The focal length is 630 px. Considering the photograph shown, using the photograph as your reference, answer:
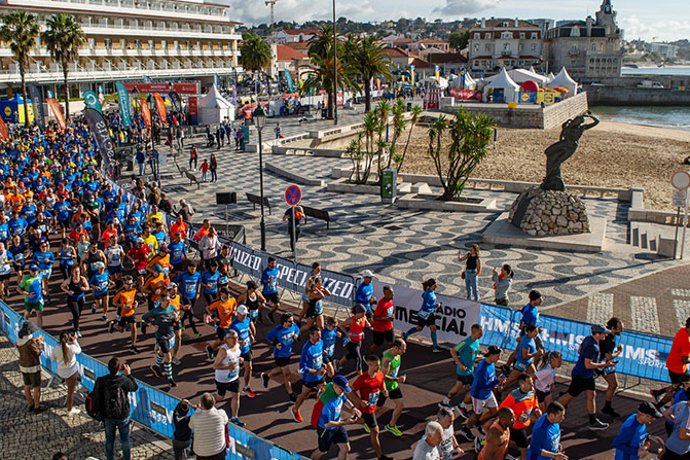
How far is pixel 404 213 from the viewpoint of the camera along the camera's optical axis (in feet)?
82.5

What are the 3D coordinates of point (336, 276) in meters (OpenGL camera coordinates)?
(-0.19, -1.02, -13.90)

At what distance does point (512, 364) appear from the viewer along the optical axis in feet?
34.6

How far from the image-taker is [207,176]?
32945 mm

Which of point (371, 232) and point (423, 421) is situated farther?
point (371, 232)

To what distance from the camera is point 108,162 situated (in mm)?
25455

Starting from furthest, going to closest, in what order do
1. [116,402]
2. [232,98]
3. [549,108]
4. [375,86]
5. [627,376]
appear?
[375,86]
[549,108]
[232,98]
[627,376]
[116,402]

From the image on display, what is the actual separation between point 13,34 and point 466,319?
5460 cm

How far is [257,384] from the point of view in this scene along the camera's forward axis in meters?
10.9

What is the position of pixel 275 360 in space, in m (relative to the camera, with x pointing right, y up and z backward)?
(-1.18, -2.19, -10.55)

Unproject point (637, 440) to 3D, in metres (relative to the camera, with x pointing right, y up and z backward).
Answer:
(3.18, -2.30, -7.05)

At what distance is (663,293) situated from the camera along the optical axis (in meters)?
16.2

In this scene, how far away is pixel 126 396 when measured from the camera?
8.20 m

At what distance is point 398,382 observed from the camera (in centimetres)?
1026

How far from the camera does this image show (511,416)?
7.14 meters

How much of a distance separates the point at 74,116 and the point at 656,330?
59109mm

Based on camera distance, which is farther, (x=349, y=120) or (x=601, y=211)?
(x=349, y=120)

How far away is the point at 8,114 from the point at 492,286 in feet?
124

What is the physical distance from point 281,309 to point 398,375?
4.11 meters

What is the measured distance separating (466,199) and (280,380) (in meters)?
17.7

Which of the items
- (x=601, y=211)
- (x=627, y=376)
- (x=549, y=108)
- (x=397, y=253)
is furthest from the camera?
(x=549, y=108)

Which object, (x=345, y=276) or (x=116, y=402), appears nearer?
(x=116, y=402)

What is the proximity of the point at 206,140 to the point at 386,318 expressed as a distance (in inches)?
1474
